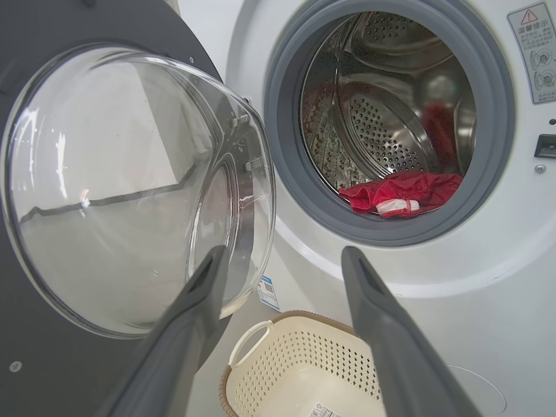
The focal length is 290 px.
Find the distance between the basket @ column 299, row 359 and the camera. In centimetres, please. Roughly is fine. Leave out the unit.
56

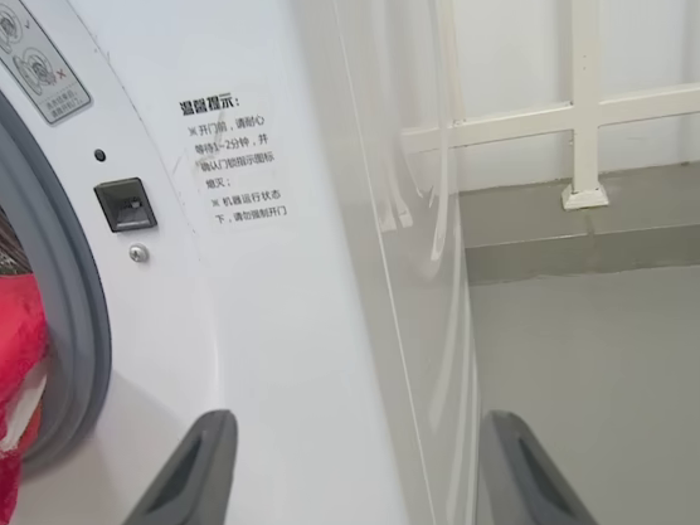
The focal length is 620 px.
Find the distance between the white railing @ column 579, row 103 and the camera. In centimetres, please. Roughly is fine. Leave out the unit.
91

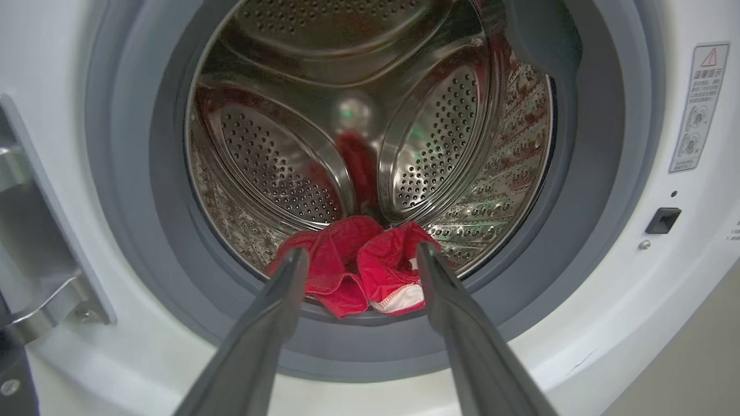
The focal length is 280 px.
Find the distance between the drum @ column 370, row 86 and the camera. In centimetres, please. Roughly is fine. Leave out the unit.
43

